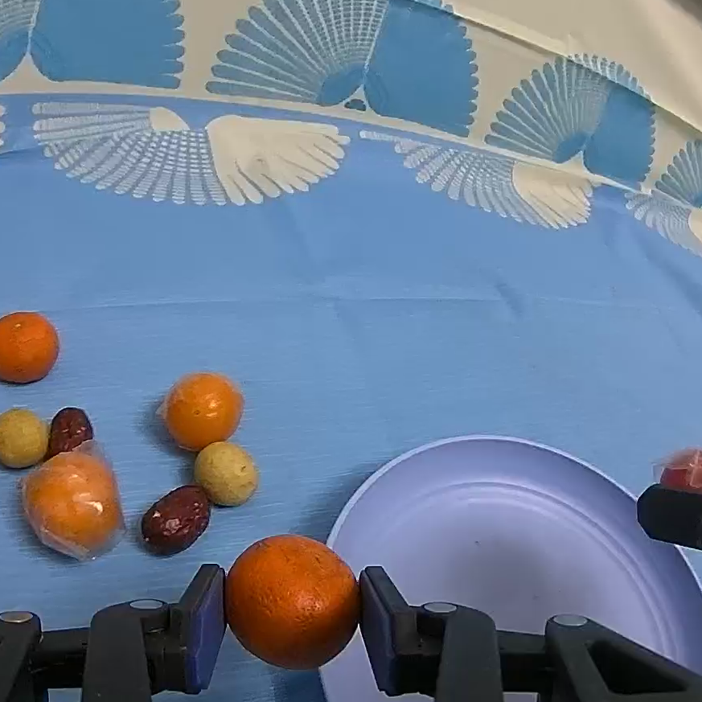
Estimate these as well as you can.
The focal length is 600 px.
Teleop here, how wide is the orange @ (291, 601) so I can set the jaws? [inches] 1.3 inches.
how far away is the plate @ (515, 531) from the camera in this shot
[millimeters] 271 millimeters.
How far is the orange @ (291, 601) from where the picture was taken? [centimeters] 13.5 centimeters.
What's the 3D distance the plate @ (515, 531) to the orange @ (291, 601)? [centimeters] 17.3 centimeters.
